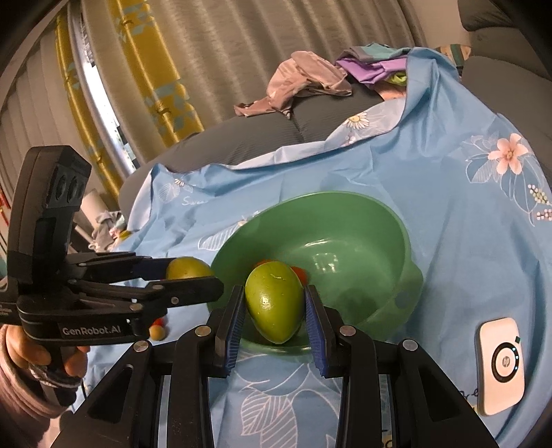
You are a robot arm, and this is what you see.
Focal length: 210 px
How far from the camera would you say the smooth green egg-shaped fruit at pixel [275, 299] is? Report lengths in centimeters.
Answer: around 10 centimeters
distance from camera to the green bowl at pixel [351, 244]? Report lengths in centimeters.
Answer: around 26 centimeters
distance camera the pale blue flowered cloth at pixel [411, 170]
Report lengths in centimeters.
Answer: around 37 centimeters
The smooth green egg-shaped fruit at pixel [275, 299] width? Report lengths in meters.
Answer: around 0.03 meters
